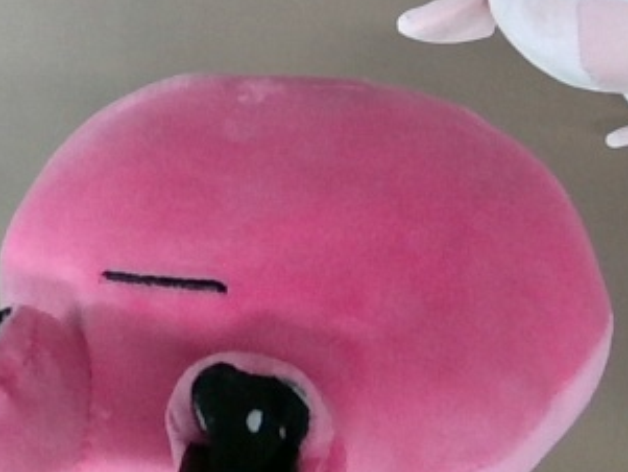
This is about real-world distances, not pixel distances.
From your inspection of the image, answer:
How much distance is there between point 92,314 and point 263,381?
49mm

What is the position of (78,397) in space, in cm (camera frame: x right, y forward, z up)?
(-5.1, 17.6, -3.5)

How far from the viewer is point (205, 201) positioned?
18.5 cm

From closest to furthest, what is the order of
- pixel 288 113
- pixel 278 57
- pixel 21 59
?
pixel 288 113 → pixel 278 57 → pixel 21 59

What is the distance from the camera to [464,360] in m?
0.178

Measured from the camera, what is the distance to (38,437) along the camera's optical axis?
0.170 meters

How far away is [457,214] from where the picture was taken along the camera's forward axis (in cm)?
19.0

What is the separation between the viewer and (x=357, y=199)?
0.188 m

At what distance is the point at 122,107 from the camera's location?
8.04 inches

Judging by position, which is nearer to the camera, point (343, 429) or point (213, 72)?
point (343, 429)

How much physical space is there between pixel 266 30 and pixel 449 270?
452 millimetres

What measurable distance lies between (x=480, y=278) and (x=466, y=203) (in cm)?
1.9

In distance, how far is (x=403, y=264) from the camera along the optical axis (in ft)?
0.600

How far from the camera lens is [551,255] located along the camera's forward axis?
19.2 centimetres

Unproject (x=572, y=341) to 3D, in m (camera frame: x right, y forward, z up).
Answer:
(0.059, 0.186, -0.024)

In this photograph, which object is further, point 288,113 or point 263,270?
point 288,113

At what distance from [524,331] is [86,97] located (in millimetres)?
680

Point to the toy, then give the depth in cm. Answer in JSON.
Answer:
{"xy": [332, 234], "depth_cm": 18.3}
